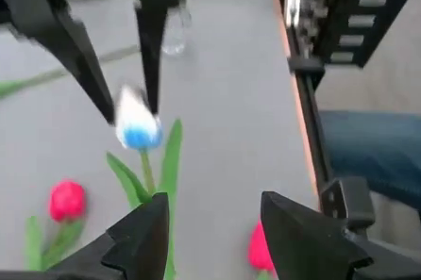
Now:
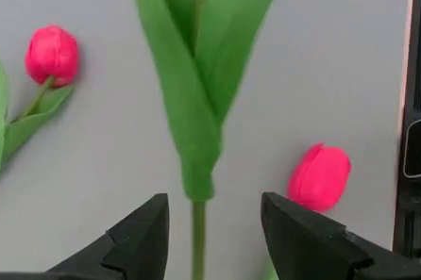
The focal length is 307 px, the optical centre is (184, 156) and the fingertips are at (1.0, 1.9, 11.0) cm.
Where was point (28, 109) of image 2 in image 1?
[55, 241]
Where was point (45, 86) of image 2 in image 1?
[64, 223]
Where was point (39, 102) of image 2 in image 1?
[61, 235]
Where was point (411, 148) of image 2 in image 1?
[324, 208]
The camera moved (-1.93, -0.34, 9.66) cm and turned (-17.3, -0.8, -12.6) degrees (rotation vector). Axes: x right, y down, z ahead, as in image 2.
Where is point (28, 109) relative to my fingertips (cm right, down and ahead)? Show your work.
Same point in image 1: (55, 241)
Lens distortion: small
Corrected for the turn = (55, 241) rotated by (17.3, 0.8, 12.6) degrees = (58, 118)
Parallax in x = 58 - 28 = 30 px
Pixels from centre = 58 - 184 = -126 px
Depth = (focal length * move right - pixels from centre * move ahead) / parallax = (307 * (-1.93) - (-126) * 9.66) / 30 = (-592.51 - (-1217.16)) / 30 = 624.65 / 30 = 20.8 cm
Right of the camera = (x - centre x) * depth / focal length = (28 - 184) * 20.8 / 307 = -10.6 cm
Down from the camera = (y - centre y) * depth / focal length = (109 - 156) * 20.8 / 307 = -3.2 cm
Offset = (right, down, depth) - fingertips = (-10.6, -3.2, 20.8) - (1.0, 1.9, 11.0) = (-11.6, -5.1, 9.8) cm
Between the fingers? no
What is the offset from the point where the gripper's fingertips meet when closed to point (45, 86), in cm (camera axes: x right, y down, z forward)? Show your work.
Same point in image 1: (64, 223)
Lens distortion: small
Corrected for the turn = (64, 223) rotated by (17.3, 0.8, 12.6) degrees = (68, 103)
Parallax in x = 68 - 45 = 23 px
Pixels from centre = 68 - 184 = -116 px
Depth = (focal length * move right - pixels from centre * move ahead) / parallax = (307 * (-1.93) - (-116) * 9.66) / 23 = (-592.51 - (-1120.56)) / 23 = 528.05 / 23 = 23.0 cm
Right of the camera = (x - centre x) * depth / focal length = (45 - 184) * 23.0 / 307 = -10.4 cm
Down from the camera = (y - centre y) * depth / focal length = (86 - 156) * 23.0 / 307 = -5.2 cm
Offset = (right, down, depth) - fingertips = (-10.4, -5.2, 23.0) - (1.0, 1.9, 11.0) = (-11.4, -7.1, 12.0) cm
Between the fingers? no
